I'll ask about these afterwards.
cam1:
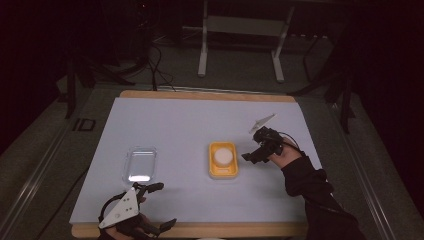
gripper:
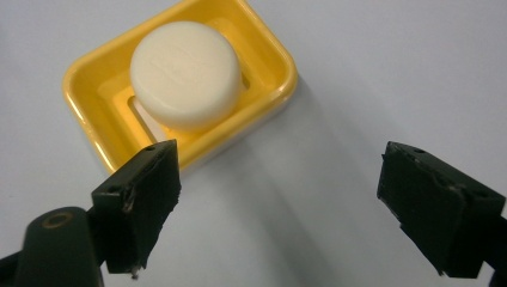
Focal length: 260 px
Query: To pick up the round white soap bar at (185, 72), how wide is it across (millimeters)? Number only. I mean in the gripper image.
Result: 62
